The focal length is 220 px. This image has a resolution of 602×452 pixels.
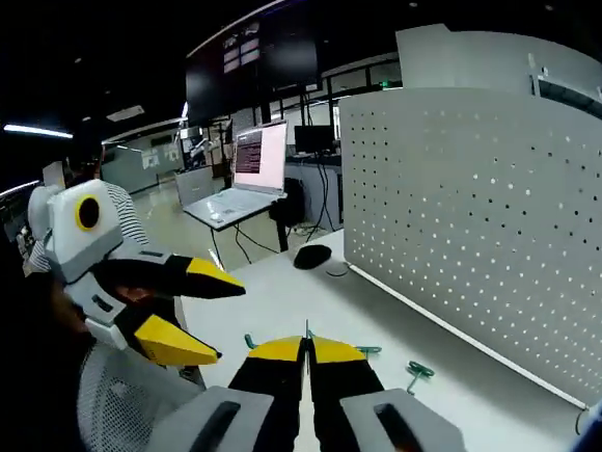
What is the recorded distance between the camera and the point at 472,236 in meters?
0.233

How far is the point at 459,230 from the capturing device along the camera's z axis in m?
0.252

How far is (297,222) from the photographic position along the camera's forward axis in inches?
110.26

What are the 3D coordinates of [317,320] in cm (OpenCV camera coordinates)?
(2.9, 16.9, 36.6)

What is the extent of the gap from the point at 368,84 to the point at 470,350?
4.216 metres

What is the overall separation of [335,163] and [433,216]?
7.258 ft

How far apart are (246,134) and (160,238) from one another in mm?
2829

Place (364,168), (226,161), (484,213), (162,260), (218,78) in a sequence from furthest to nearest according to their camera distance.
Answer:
1. (226,161)
2. (218,78)
3. (364,168)
4. (484,213)
5. (162,260)

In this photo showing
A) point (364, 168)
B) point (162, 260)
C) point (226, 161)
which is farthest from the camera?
point (226, 161)

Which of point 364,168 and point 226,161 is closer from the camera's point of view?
point 364,168

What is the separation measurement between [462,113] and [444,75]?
8.969 feet

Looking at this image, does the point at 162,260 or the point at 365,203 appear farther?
the point at 365,203

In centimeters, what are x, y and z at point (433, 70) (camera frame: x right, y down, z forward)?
(160.8, -193.7, 181.5)

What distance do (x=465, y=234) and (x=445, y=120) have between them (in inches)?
6.26

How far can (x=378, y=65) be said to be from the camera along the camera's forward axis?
9.462 ft

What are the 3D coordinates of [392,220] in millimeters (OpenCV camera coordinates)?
(161, -10, 361)

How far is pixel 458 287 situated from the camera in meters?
0.267

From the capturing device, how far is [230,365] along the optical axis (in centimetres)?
28.2

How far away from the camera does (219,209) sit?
67.5 cm

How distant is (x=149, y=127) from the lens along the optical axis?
4435mm

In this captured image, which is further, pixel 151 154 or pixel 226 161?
pixel 151 154

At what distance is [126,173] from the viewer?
435.9cm

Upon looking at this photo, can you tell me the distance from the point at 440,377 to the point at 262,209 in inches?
23.40
